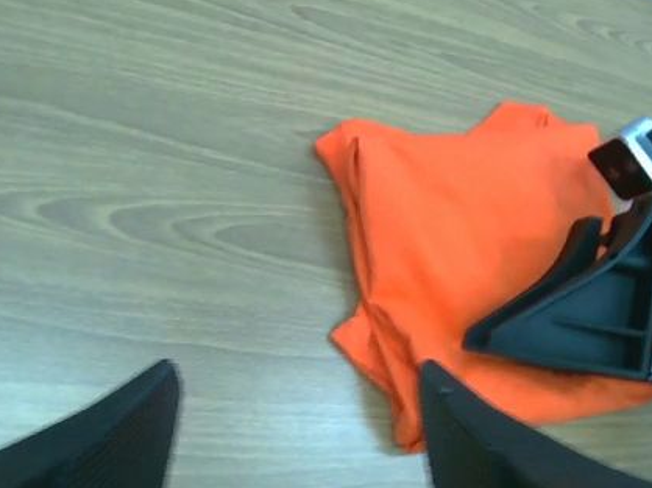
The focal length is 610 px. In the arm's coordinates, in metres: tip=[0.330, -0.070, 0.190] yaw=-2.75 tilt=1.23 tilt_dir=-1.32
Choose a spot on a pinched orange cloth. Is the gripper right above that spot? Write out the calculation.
Pinched orange cloth: pixel (460, 217)
Going straight down, the gripper lands at: (178, 436)
Error right in the image: about 0.155 m
Error up in the image: about 0.131 m
Image right, in the arm's axes = (cos(yaw), sin(yaw)) = (cos(-2.75), sin(-2.75)) = (-0.924, -0.382)
Image up, in the arm's axes = (-sin(yaw), cos(yaw)) = (0.382, -0.924)
Move = error right * image right + error up * image up = 0.155 * (-0.924, -0.382) + 0.131 * (0.382, -0.924) = (-0.093, -0.180) m
Target = tip + move = (0.330, -0.070) + (-0.093, -0.180) = (0.237, -0.250) m
Length of the move = sqrt((-0.093)^2 + (-0.180)^2) = 0.203 m
Lined up (within 0.02 m)? 0.203 >= 0.02, so no
